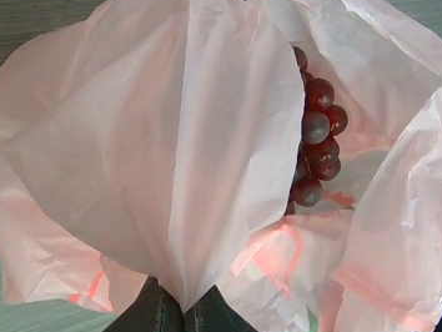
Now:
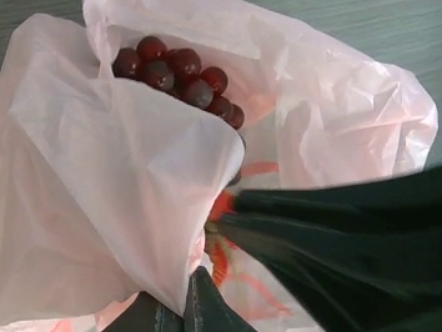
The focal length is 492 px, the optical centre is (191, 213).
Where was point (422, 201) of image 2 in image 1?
moved
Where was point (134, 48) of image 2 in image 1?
hidden
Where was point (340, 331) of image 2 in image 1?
out of view
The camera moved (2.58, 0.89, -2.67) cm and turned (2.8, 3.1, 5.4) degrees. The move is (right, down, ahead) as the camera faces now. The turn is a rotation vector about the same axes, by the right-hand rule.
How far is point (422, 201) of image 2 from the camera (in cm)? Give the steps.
Same point in image 1: it moved, so can't triangulate
Depth by eye ≈ 16.8 cm
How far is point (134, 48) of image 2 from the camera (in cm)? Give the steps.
Same point in image 1: hidden, so can't triangulate
Depth by eye ≈ 29.6 cm
